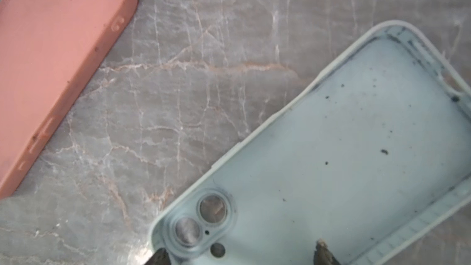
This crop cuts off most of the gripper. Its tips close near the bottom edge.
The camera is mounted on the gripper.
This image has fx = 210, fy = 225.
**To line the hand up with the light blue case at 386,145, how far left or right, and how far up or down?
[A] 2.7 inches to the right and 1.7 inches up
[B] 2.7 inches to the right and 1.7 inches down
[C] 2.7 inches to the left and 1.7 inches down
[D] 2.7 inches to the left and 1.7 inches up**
A

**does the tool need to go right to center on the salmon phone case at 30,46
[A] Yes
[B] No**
B

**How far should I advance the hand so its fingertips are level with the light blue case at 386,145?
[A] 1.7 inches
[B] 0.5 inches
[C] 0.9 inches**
C

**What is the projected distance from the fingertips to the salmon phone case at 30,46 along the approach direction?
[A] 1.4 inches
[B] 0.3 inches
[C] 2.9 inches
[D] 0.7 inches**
C

